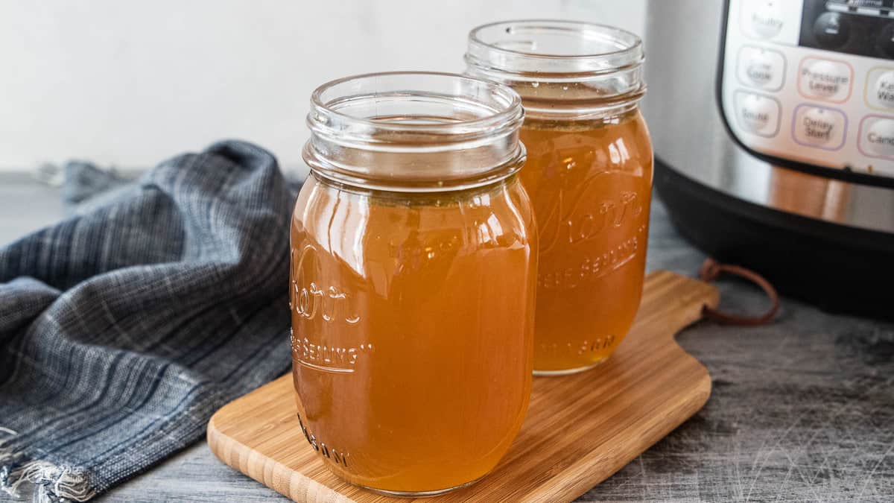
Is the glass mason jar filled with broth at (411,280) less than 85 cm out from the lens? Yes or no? Yes
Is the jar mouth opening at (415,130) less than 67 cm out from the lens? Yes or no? Yes
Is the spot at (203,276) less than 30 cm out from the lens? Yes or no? No
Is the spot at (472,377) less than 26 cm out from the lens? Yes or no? No
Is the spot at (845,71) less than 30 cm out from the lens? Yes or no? No
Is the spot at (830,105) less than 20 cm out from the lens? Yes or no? No
